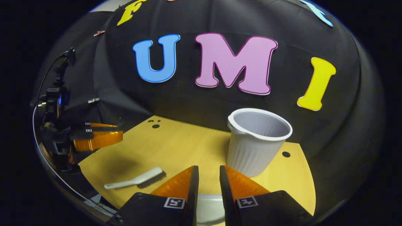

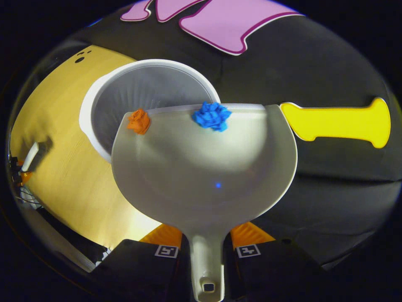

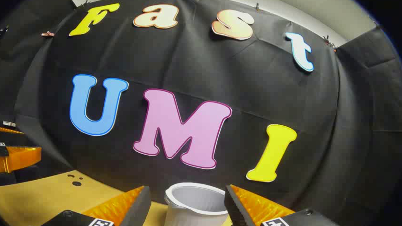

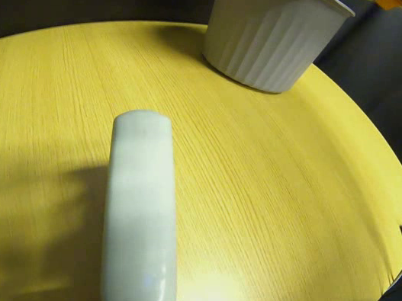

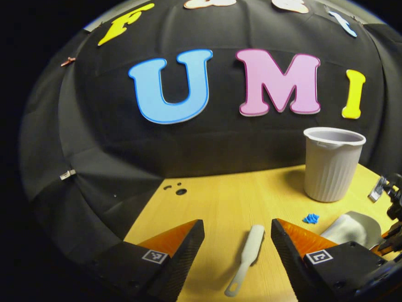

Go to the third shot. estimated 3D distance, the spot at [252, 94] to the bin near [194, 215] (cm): 40.1
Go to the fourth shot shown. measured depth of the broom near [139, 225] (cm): 9.5
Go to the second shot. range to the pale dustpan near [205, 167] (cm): 16.2
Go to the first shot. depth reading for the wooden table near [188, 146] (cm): 56.0
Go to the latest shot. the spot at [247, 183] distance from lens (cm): 56.0
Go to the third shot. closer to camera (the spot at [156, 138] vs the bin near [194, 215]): bin near [194, 215]
